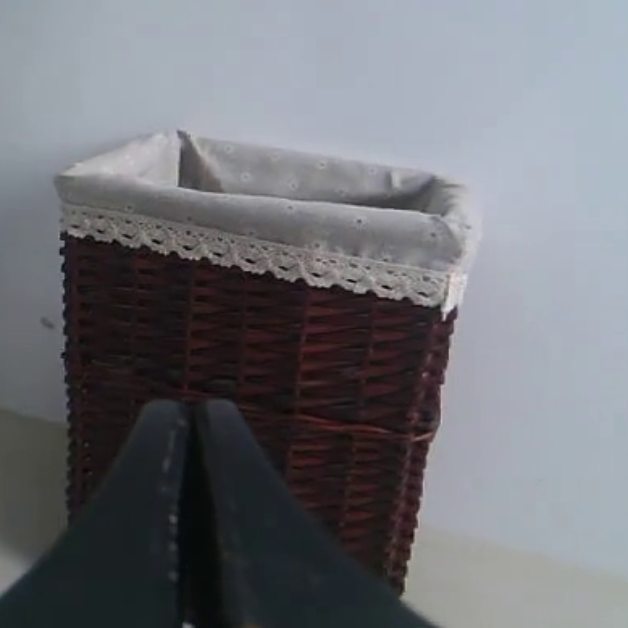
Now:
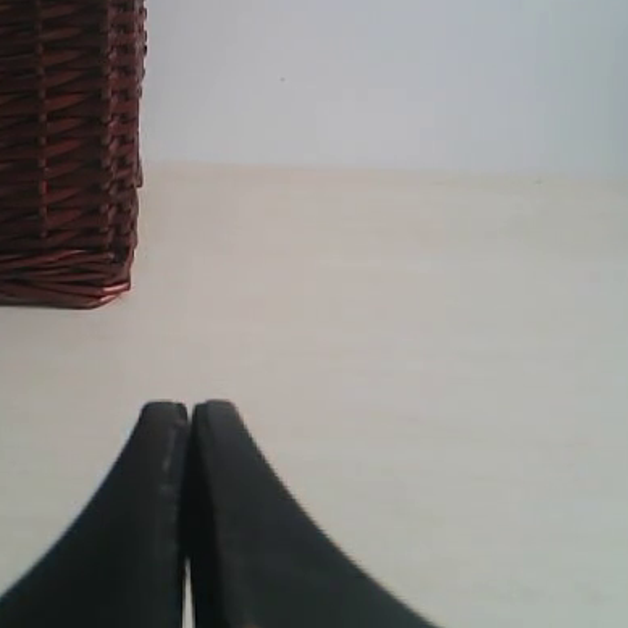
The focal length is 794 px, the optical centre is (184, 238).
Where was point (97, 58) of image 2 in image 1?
[391, 492]
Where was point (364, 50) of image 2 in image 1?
[622, 473]
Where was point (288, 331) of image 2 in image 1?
out of view
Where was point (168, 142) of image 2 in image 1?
[430, 510]
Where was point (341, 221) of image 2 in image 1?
out of view
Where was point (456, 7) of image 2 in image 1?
out of view
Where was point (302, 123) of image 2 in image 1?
[558, 522]
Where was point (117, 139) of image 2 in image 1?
[395, 549]
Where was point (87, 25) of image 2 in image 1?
[387, 469]
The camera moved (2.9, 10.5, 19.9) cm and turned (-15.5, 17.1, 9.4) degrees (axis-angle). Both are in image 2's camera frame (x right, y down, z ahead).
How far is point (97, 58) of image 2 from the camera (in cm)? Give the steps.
In image 1: (391, 492)
Lens distortion: small
Without the rotation = (391, 492) rotated by (15.5, -17.1, -9.4) degrees = (164, 249)
Shift in y = 249 − 58 = 191 px
Pixels from centre = 249 − 238 = 11 px
Depth = (focal length × move down − pixels from centre × move ahead) / shift = (794 × 10.5 − 11 × 19.9) / 191 = (8337 − 218.9) / 191 = 8118.1 / 191 = 42.5 cm
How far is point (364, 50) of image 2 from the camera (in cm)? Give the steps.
In image 1: (622, 473)
Lens distortion: small
Without the rotation = (622, 473) rotated by (15.5, -17.1, -9.4) degrees = (352, 192)
Shift in y = 192 − 50 = 142 px
Pixels from centre = 192 − 238 = -46 px
Depth = (focal length × move down − pixels from centre × move ahead) / shift = (794 × 10.5 − (-46) × 19.9) / 142 = (8337 − (-915.4)) / 142 = 9252.4 / 142 = 65.2 cm
